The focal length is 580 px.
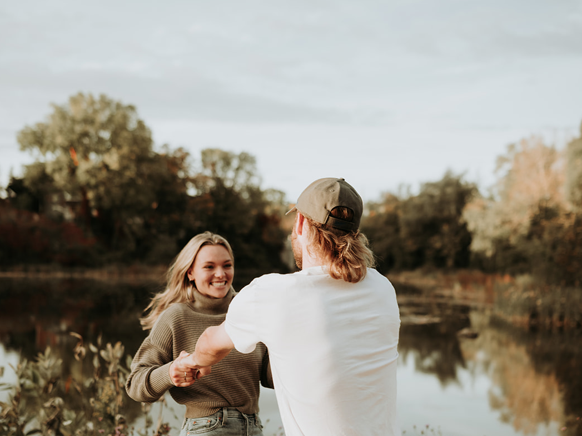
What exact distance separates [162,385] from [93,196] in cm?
3827

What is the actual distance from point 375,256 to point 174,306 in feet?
3.28

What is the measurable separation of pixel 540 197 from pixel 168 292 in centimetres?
2752

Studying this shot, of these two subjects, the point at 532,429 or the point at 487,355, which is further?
the point at 487,355

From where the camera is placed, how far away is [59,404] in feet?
15.1

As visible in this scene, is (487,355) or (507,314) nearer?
(487,355)

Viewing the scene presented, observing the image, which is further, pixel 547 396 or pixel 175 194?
pixel 175 194

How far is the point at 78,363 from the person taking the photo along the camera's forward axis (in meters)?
10.0

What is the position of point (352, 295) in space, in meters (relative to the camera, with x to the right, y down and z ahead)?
(0.16, 0.20, 1.48)

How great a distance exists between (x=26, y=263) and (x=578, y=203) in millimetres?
29745

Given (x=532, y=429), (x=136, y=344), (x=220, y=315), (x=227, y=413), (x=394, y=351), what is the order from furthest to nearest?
(x=136, y=344) > (x=532, y=429) > (x=220, y=315) > (x=227, y=413) > (x=394, y=351)

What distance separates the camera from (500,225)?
28.1m

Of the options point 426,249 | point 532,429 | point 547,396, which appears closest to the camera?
point 532,429

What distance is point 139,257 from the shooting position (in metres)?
39.9

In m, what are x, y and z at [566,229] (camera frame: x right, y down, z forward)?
(9.48, 0.42, 20.40)

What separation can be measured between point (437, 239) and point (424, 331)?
920 inches

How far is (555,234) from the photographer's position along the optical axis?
68.9 ft

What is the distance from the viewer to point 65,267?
35.2m

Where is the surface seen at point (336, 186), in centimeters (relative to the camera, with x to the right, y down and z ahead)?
(12, -8, 157)

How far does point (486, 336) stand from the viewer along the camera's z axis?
49.2 ft

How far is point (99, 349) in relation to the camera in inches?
182

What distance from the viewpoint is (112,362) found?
4.36 m

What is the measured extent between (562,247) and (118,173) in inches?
1079
